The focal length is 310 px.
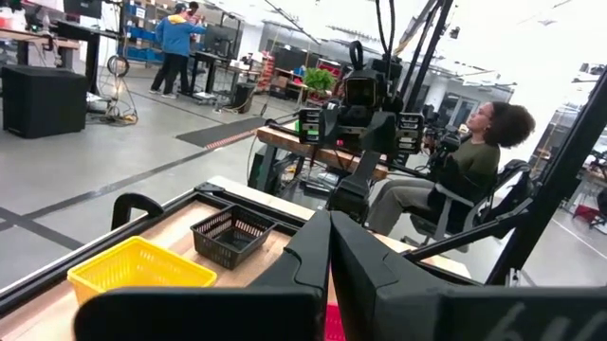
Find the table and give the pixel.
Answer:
[271, 257]

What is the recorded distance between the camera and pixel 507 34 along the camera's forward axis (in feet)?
13.577

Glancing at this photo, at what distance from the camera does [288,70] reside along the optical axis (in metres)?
5.179

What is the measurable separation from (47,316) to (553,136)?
206.33 inches

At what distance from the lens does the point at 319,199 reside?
8.894 feet

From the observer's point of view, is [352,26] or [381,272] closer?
[381,272]

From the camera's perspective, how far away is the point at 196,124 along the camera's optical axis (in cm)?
447.2

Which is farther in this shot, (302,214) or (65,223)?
(65,223)

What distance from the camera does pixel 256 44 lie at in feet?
17.068

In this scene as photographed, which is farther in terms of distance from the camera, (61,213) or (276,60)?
(276,60)

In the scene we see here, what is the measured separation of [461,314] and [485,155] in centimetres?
183.7

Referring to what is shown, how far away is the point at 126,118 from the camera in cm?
381.9

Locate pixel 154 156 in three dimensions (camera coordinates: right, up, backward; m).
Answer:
(-1.538, 0.163, -3.107)

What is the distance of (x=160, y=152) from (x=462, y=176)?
9.468 feet

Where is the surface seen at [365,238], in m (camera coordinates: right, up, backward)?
(0.016, -0.017, -0.080)

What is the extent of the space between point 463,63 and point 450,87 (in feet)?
1.195

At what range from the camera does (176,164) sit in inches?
121.33

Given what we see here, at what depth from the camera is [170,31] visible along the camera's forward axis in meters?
4.483
